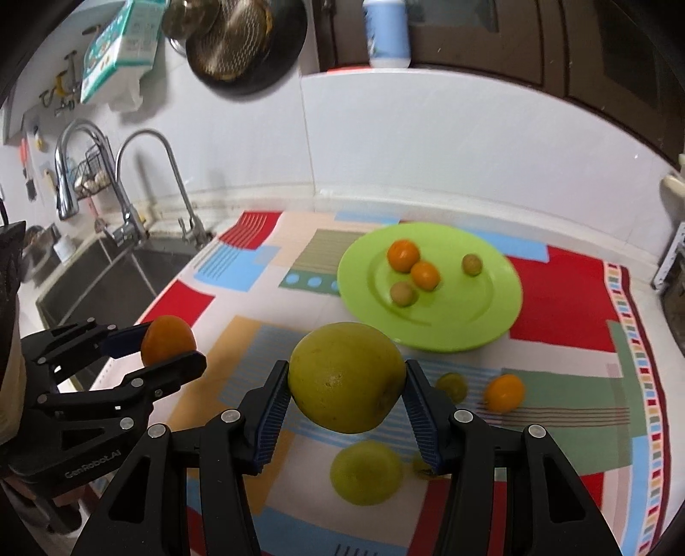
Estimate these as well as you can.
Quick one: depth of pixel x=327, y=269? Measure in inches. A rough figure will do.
Approx. 13 in
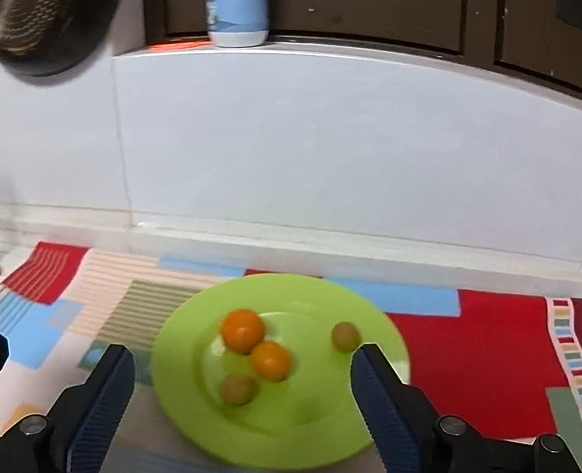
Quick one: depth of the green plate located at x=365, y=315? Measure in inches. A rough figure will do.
Approx. 14 in
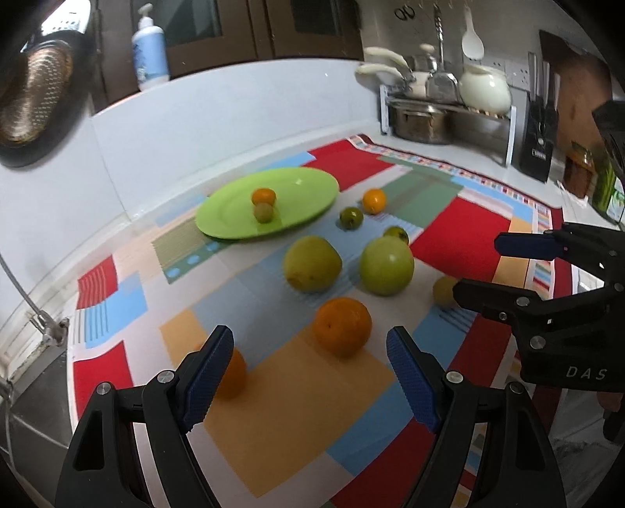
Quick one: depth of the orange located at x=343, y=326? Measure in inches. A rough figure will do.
Approx. 6 in
